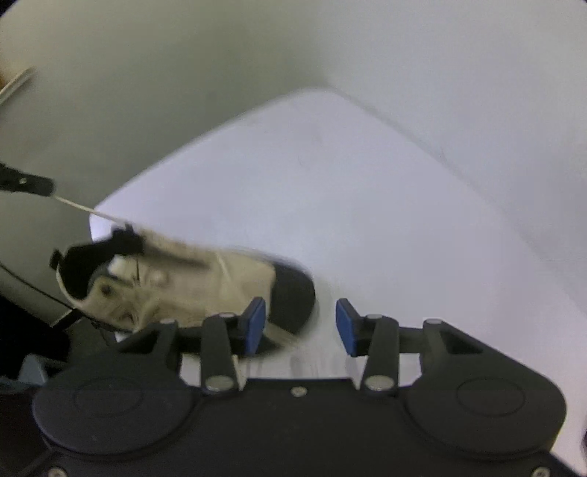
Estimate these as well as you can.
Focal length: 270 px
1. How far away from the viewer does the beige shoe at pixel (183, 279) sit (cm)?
roughly 23.2 centimetres
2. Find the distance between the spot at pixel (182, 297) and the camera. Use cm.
roughly 21.6 centimetres
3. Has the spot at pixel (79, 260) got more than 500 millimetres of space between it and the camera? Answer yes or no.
no
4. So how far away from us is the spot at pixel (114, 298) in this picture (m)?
roughly 0.195 metres
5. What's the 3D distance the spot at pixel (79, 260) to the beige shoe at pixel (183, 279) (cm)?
roughly 13.4 centimetres
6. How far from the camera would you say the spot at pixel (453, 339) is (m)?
roughly 0.077 metres
